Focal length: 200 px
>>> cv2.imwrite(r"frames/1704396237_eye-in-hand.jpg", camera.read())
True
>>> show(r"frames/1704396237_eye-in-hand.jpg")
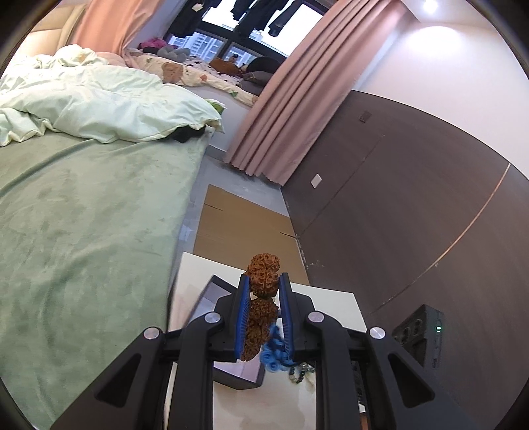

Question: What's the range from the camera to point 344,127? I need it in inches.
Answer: I'd say 53.0 inches.

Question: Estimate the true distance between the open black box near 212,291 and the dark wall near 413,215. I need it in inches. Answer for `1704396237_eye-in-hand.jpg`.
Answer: 34.5 inches

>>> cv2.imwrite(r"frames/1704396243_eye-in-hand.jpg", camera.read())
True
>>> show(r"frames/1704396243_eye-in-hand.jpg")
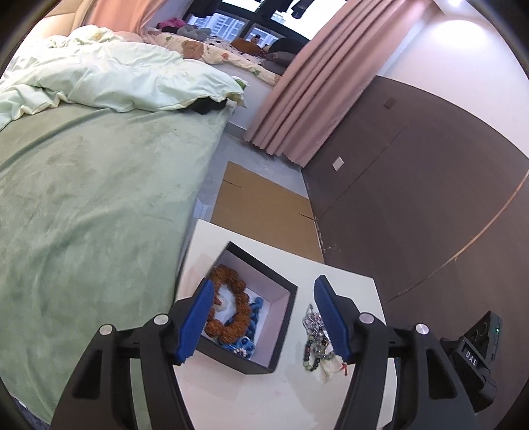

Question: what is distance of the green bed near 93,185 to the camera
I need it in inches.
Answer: About 9.1 inches.

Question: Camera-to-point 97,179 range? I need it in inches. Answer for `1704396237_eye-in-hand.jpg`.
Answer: Roughly 12.3 inches.

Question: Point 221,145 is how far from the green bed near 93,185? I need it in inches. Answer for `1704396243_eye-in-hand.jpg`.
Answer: Roughly 52.5 inches.

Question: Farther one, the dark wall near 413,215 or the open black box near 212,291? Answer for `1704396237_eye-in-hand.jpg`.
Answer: The dark wall is the more distant one.

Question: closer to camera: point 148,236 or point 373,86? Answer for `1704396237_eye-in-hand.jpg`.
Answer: It's point 148,236.

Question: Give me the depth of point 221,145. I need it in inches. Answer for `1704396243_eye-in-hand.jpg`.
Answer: Close to 56.9 inches.

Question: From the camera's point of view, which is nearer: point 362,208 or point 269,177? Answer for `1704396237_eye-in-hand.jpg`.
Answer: The closer one is point 362,208.

